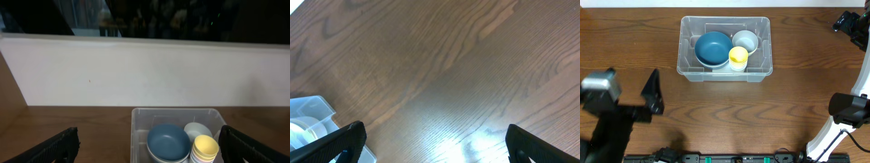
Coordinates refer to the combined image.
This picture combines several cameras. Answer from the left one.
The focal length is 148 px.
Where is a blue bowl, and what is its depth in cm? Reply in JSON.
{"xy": [167, 142], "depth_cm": 61.4}
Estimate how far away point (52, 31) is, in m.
0.684
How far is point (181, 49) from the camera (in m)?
0.675
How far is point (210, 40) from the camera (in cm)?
74.5
